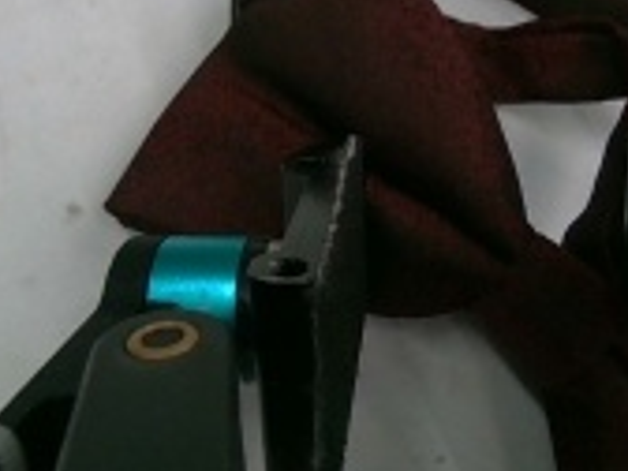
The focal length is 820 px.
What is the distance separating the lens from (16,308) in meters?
0.11

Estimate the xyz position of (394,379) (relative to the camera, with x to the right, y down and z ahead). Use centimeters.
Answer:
(1.2, 2.0, 11.5)

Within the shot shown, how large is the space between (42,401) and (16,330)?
4.4cm

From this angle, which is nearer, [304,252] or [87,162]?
[304,252]

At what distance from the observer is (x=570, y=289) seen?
0.09 meters

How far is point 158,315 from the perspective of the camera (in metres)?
0.07

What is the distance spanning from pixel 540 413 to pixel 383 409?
2.3cm

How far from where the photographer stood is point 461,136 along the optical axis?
0.09 metres

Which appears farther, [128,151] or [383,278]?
[128,151]

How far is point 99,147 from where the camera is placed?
0.406 ft

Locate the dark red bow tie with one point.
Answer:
[371,80]

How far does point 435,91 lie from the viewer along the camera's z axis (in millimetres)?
94

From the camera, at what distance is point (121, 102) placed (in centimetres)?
12.7

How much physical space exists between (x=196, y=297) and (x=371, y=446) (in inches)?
1.83

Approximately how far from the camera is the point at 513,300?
0.330ft

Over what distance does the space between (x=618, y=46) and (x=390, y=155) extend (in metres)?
0.05

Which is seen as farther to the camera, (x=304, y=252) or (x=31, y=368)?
(x=31, y=368)

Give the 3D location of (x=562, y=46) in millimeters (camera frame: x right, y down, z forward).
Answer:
(41, -31, 127)
